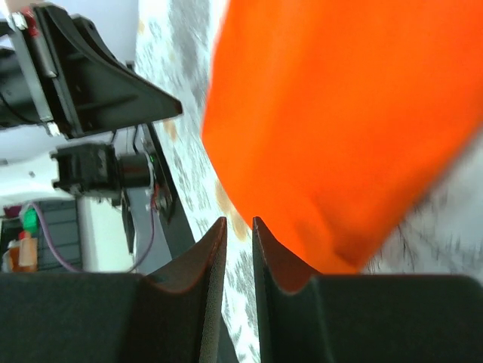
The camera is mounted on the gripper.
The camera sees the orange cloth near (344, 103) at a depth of 141 millimetres.
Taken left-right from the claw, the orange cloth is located 50 millimetres to the right.
